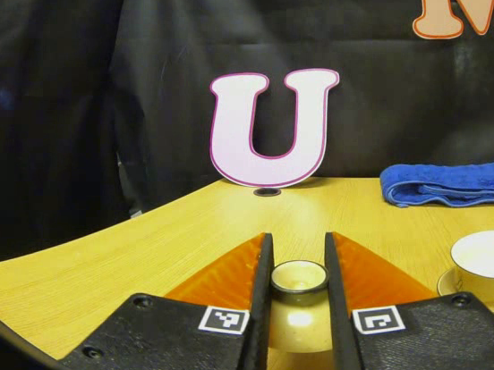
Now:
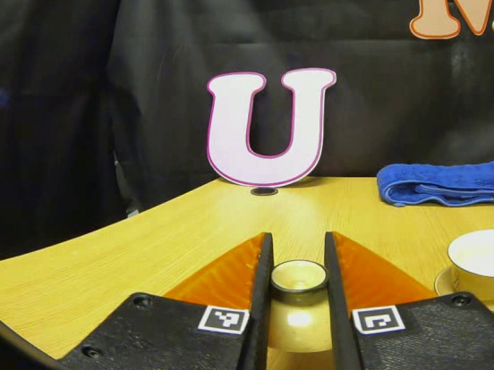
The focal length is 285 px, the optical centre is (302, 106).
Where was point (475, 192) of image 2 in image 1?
[479, 193]
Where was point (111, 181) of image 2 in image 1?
[114, 182]
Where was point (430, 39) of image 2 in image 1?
[433, 39]
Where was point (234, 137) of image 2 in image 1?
[237, 138]
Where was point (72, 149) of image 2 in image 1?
[75, 150]
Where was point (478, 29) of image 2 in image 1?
[481, 29]
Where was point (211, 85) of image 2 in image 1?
[214, 86]
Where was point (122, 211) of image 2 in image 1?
[125, 212]
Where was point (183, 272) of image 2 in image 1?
[185, 272]
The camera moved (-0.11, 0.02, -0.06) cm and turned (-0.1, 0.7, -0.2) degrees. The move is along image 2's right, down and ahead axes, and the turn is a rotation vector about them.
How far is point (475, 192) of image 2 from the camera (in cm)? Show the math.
Same point in image 1: (479, 193)
Lens distortion: too large to triangulate
Depth by eye ≈ 45.0 cm
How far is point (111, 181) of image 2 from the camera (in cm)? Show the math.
Same point in image 1: (114, 182)
Lens distortion: too large to triangulate
Depth by eye ≈ 68.7 cm
